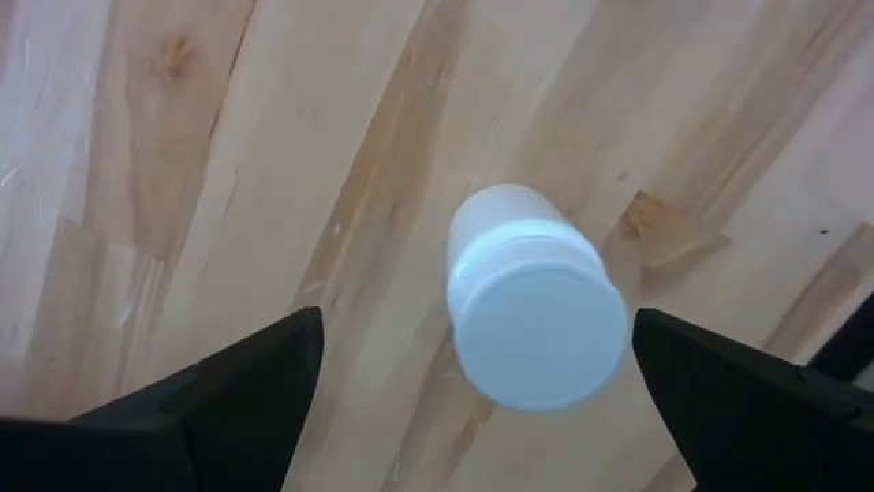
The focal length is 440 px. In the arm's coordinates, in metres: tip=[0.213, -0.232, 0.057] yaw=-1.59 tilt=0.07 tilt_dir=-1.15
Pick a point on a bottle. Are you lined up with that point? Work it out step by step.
Bottle: pixel (531, 295)
Where the gripper would land: (481, 327)
Error right in the picture ≈ 0.010 m
Error up in the picture ≈ 0.013 m
Picture right, in the arm's axes = (cos(yaw), sin(yaw)) = (cos(-1.59), sin(-1.59)) = (-0.019, -1.000)
Picture up, in the arm's axes = (-sin(yaw), cos(yaw)) = (1.000, -0.019)
Move = error right × picture right + error up × picture up = 0.010 × (-0.019, -1.000) + 0.013 × (1.000, -0.019) = (0.013, -0.010) m
Goal = tip + move = (0.213, -0.232) + (0.013, -0.010) = (0.226, -0.242) m
Distance to move = √(0.013² + (-0.010)²) = 0.016 m
Lined up (within 0.02 m)? 0.016 < 0.02, so yes
